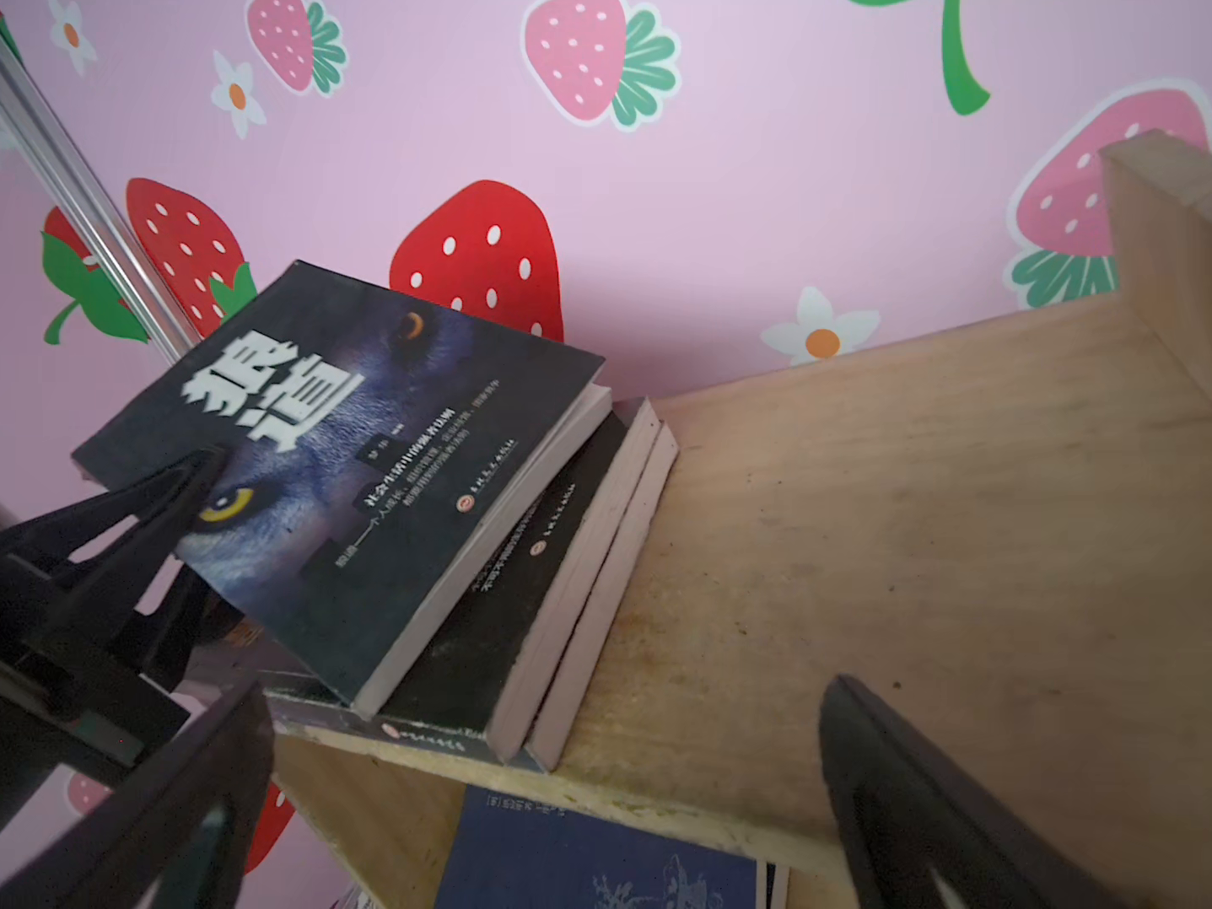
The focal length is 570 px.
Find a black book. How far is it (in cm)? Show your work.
Location: (400, 418)
Endpoints: (217, 590), (461, 314)
Size in the image = sqrt((461 - 217)**2 + (590 - 314)**2) = 368 px
True size ~ 13.1 cm
Distance from the camera = focal length * true size / size in the image = 570 * 13.1 / 368 = 20.3 cm
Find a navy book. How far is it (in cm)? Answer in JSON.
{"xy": [535, 854], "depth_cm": 31.9}
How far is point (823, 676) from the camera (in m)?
0.142
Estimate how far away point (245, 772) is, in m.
0.089
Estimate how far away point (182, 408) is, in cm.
24.2
